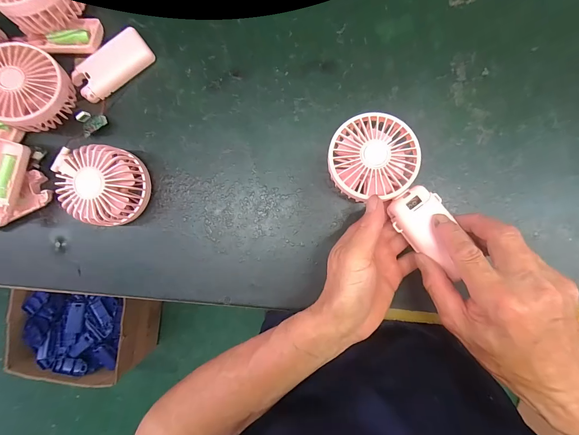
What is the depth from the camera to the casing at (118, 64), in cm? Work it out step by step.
Edge pixels: (80, 93), (146, 43)
Physical size across the view: about 9.6 cm
Size in the image = sqrt((146 - 80)^2 + (93 - 43)^2) = 83 px
Focal length: about 280 px
Distance = focal length * physical size / size in the image = 280 * 9.6 / 83 = 32.4 cm
